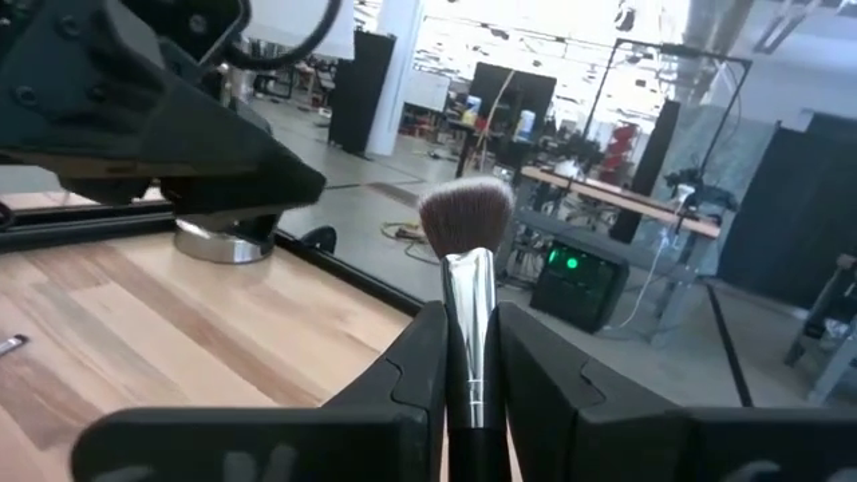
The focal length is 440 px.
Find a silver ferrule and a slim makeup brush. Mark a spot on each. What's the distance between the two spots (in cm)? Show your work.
Silver ferrule: at (474, 396), depth ≈ 8.9 cm
Slim makeup brush: at (465, 209), depth ≈ 10.6 cm
Difference in the image plane ≈ 4.0 cm
Depth difference = 10.6 - 8.9 = 1.7 cm
Distance = √(difference in the image plane² + depth difference²) = √(4.0² + 1.7²) = 4.3 cm
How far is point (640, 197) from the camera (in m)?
2.776
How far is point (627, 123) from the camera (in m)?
3.559
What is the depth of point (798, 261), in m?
4.094
